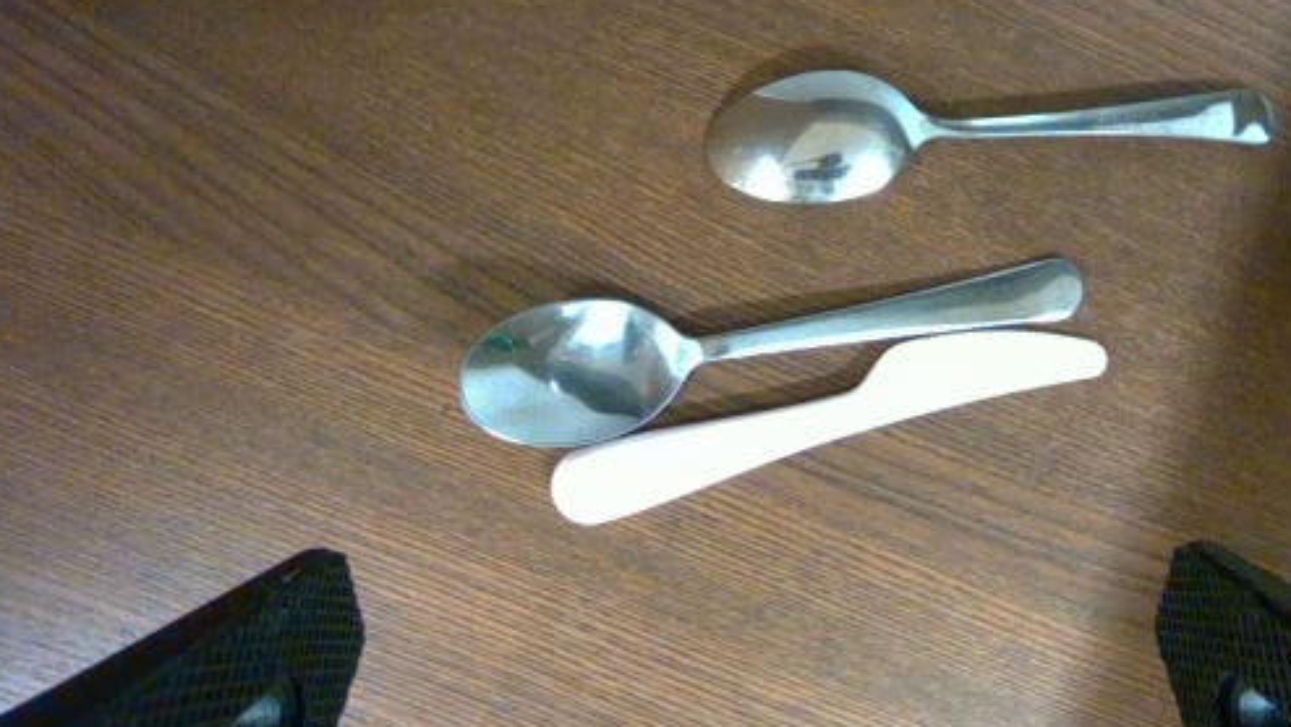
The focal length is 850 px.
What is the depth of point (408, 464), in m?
0.251
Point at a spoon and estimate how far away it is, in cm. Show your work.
Location: (819, 137)
Edge pixels: (709, 137), (1268, 137)
Span in pixels = 1268 - 709 = 559 px
Physical span: about 19.0 cm
Distance from the camera = focal length * physical span / span in pixels = 850 * 19.0 / 559 = 28.9 cm
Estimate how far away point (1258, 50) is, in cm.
29.2
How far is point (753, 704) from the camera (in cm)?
25.1
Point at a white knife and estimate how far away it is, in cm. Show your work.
Location: (625, 474)
Edge pixels: (553, 492), (1074, 337)
Span in pixels = sqrt((1074 - 553)^2 + (492 - 337)^2) = 544 px
Physical span: about 16.8 cm
Distance from the camera = focal length * physical span / span in pixels = 850 * 16.8 / 544 = 26.2 cm
